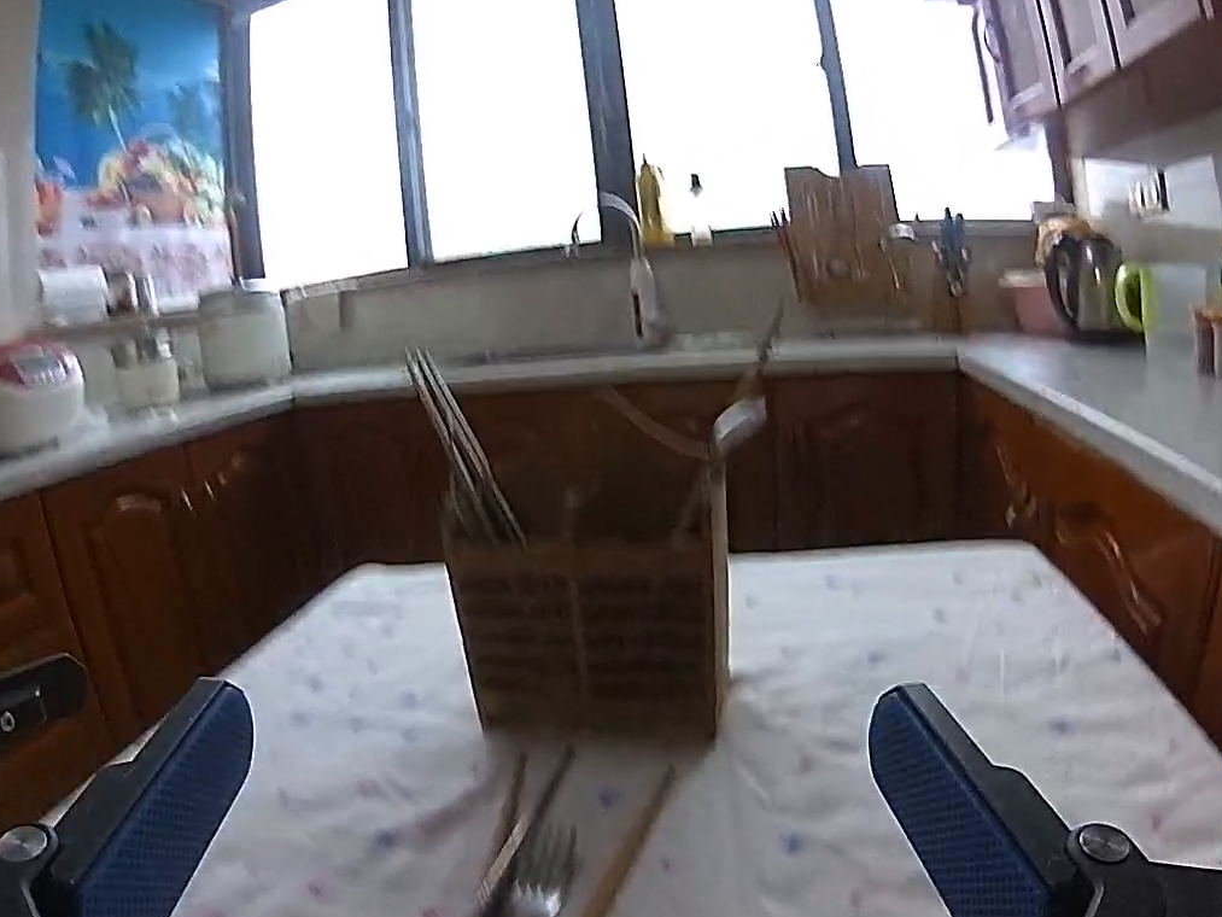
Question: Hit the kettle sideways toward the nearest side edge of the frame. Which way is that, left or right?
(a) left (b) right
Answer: (b)

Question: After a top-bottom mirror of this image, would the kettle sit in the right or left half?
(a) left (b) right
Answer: (b)

